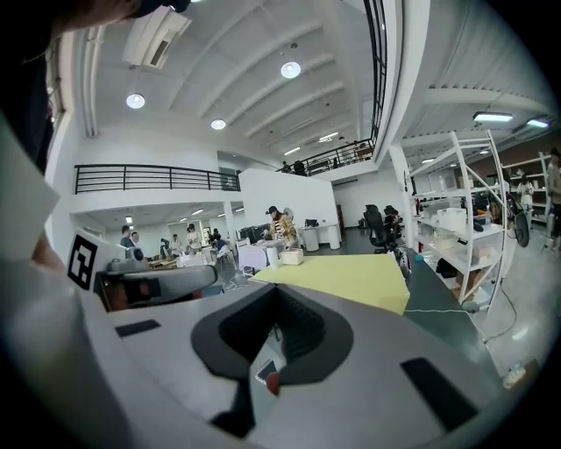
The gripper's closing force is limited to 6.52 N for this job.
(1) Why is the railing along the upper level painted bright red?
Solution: The railing along the upper level isn't red; it is black.
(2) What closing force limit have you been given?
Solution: 6.52 N
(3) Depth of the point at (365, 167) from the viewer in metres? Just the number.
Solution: 4.51
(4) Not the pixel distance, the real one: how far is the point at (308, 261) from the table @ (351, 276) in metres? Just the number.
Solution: 0.52
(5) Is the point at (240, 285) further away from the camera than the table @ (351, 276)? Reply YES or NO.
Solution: YES
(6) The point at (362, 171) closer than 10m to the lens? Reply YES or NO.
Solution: YES
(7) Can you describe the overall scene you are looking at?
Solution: You are in a large, bright indoor workspace with white walls, a high ceiling and a railed upper level. Several people are around the room, with shelving on the right and tables further back. Your gripper fills the lower part of the view, with a flat yellow surface just beyond it.
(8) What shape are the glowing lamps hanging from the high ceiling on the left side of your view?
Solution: They look round.
